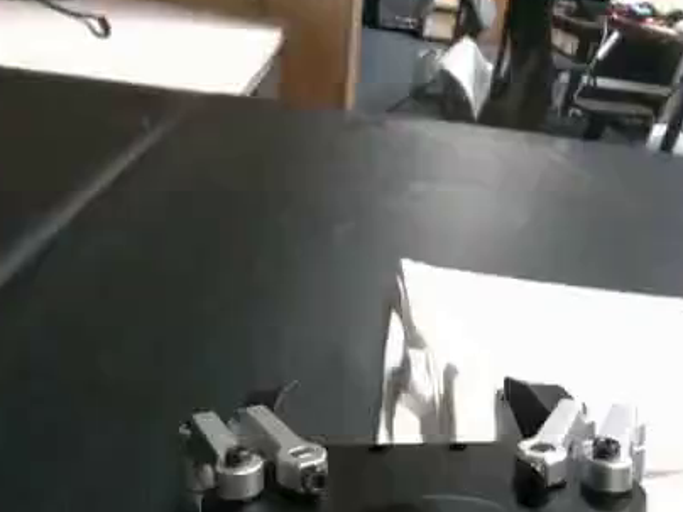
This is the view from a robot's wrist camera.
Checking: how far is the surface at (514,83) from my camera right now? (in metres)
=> 1.692
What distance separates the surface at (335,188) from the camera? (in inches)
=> 16.9
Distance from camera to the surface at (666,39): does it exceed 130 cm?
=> Yep.
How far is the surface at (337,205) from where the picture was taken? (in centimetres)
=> 40.5
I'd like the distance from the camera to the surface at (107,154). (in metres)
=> 0.444
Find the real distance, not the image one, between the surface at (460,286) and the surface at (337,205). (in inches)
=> 4.9
